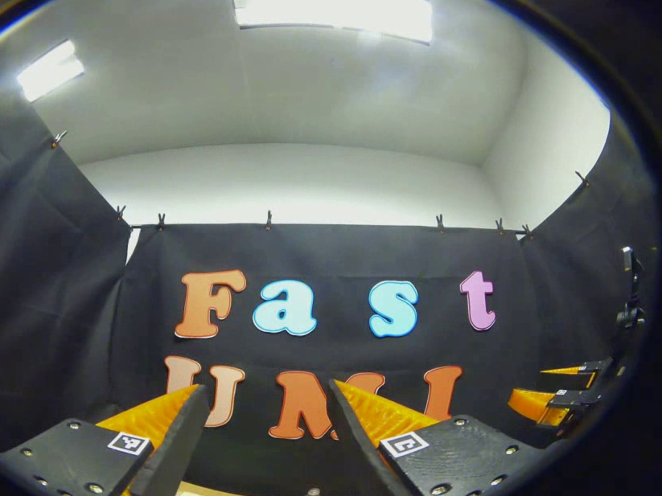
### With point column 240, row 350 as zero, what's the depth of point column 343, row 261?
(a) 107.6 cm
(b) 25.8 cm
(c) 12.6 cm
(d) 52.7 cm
(c) 12.6 cm

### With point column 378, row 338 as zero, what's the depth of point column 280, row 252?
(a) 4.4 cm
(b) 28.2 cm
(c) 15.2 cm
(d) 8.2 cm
(d) 8.2 cm

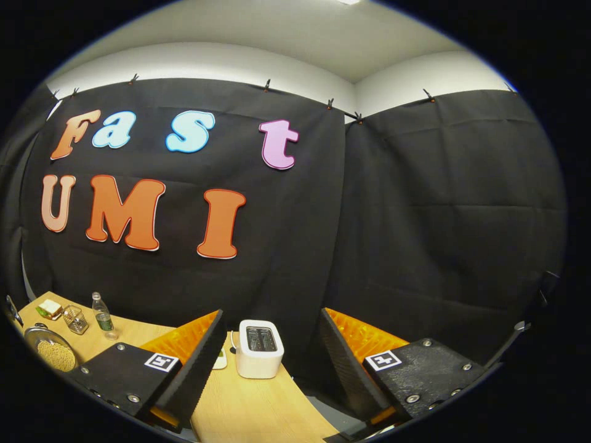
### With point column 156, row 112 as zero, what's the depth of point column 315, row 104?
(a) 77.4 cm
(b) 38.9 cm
(b) 38.9 cm

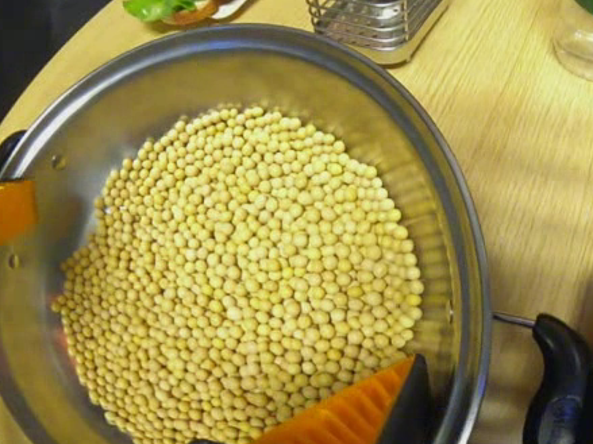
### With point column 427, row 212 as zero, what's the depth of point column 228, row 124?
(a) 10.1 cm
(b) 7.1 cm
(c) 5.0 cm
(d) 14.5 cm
(b) 7.1 cm

